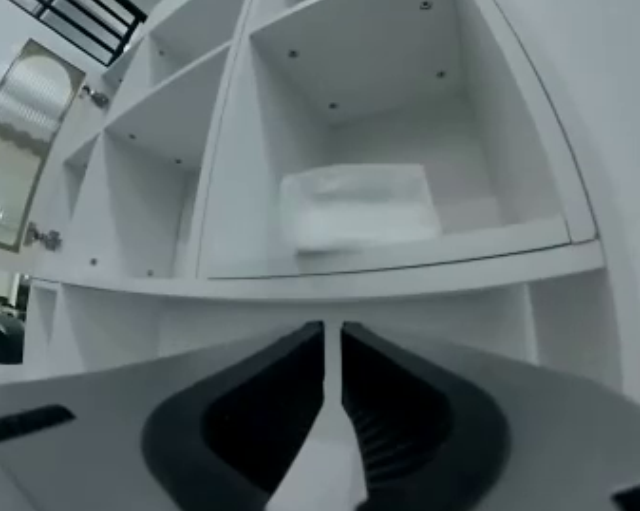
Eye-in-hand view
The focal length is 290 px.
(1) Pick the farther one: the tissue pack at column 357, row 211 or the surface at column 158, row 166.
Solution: the surface at column 158, row 166
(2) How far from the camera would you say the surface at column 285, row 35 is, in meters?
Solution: 0.305 meters
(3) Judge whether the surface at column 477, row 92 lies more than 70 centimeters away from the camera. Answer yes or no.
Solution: no
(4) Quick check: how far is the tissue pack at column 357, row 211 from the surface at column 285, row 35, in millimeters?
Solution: 291 millimeters
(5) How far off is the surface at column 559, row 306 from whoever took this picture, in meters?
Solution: 0.213 meters
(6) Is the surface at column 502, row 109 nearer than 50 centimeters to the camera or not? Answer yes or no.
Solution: yes
